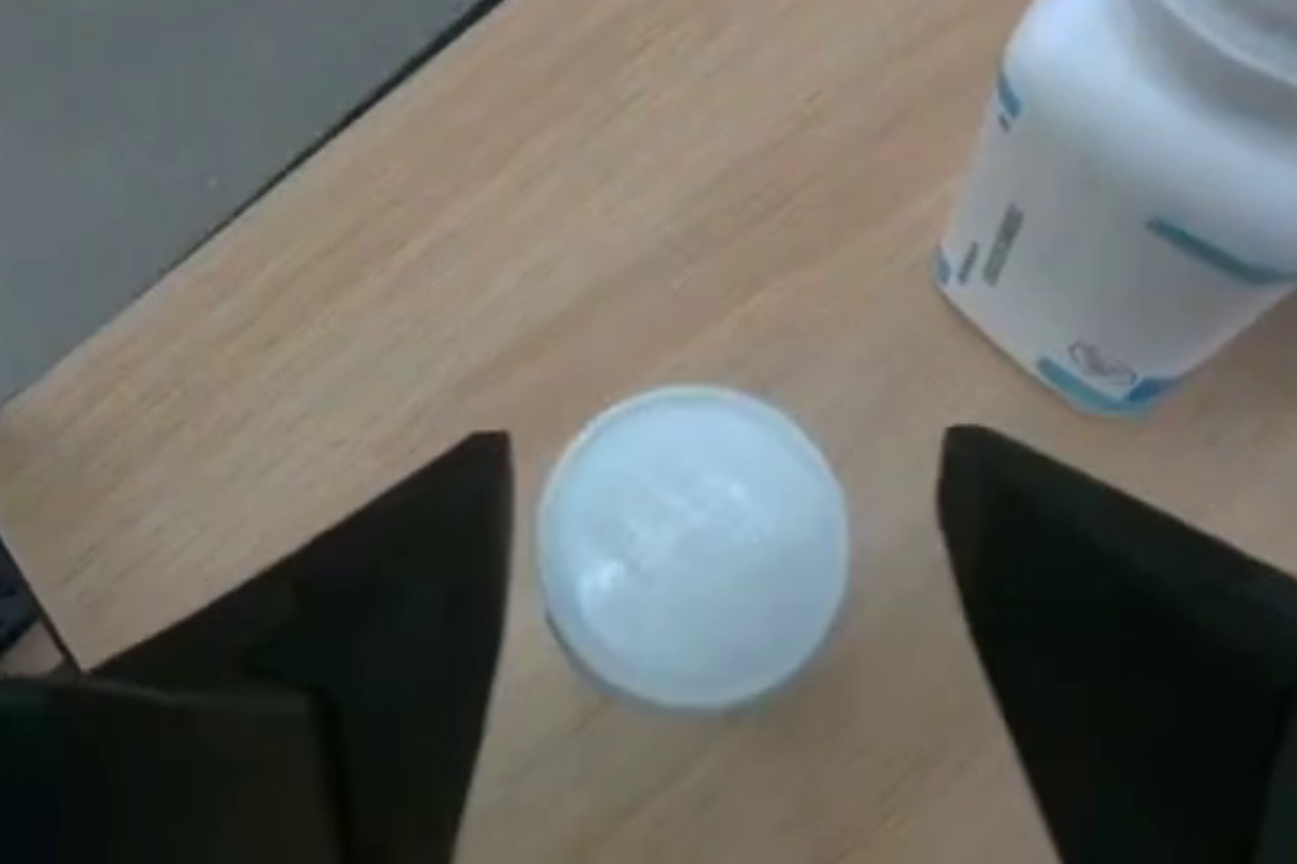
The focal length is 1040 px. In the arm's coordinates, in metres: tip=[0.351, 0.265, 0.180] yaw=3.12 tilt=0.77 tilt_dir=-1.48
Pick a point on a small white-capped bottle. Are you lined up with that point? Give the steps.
Small white-capped bottle: at (691, 544)
Going straight down, the gripper lands at: (725, 479)
Gap right in the picture ~ -0.003 m
Gap up in the picture ~ -0.011 m
Picture right, in the arm's axes = (cos(yaw), sin(yaw)) = (cos(3.12), sin(3.12)) = (-1.000, 0.022)
Picture up, in the arm's axes = (-sin(yaw), cos(yaw)) = (-0.022, -1.000)
Move = gap right * picture right + gap up * picture up = -0.003 * (-1.000, 0.022) + (-0.011) * (-0.022, -1.000) = (0.003, 0.011) m
Goal = tip + move = (0.351, 0.265) + (0.003, 0.011) = (0.354, 0.276) m
Length of the move = sqrt(0.003**2 + 0.011**2) = 0.011 m
Lined up (within 0.02 m)? 0.011 < 0.02, so yes
